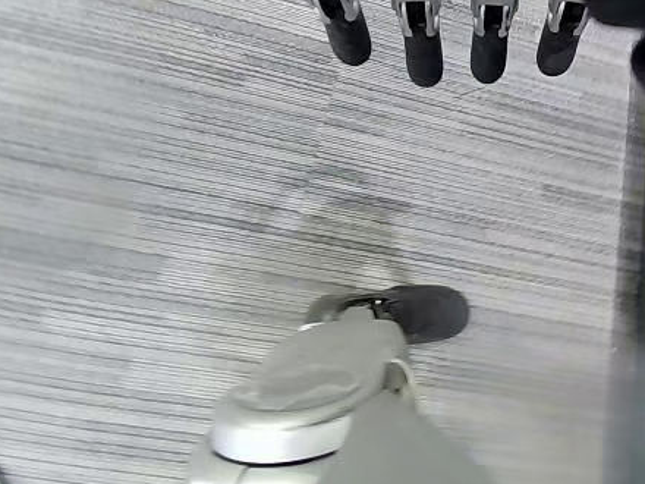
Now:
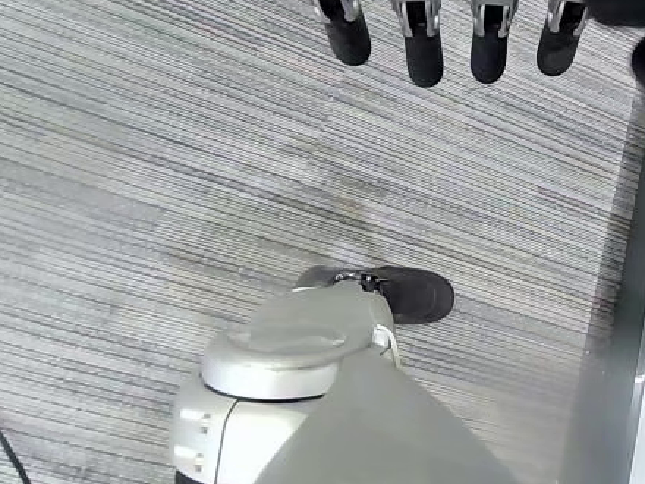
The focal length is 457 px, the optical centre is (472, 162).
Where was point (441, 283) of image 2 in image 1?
[454, 297]
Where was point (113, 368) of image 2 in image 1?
[130, 424]
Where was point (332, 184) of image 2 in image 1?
[330, 209]
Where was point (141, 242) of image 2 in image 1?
[146, 293]
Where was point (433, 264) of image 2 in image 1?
[443, 278]
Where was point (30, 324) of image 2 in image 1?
[43, 389]
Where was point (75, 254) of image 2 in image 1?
[82, 313]
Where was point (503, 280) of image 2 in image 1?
[518, 285]
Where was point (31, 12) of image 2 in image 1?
[14, 79]
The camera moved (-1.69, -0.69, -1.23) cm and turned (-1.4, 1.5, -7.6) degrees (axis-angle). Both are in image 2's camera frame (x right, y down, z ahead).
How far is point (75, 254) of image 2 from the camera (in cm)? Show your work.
In image 1: (82, 313)
Lens distortion: small
Corrected for the turn = (82, 313) rotated by (1.4, -1.5, 7.6) degrees = (47, 250)
Shift in x = 47 − 75 = -28 px
Pixels from centre = 47 − 472 = -425 px
Depth = (focal length × move right − pixels from centre × move ahead) / shift = (457 × (-1.69) − (-425) × (-1.23)) / (-28) = (-772.33 − 522.75) / (-28) = -1295.08 / (-28) = 46.3 cm
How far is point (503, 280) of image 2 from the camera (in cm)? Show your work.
In image 1: (518, 285)
Lens distortion: small
Corrected for the turn = (518, 285) rotated by (1.4, -1.5, 7.6) degrees = (490, 277)
Shift in x = 490 − 503 = -13 px
Pixels from centre = 490 − 472 = 18 px
Depth = (focal length × move right − pixels from centre × move ahead) / shift = (457 × (-1.69) − 18 × (-1.23)) / (-13) = (-772.33 − (-22.14)) / (-13) = -750.19 / (-13) = 57.7 cm
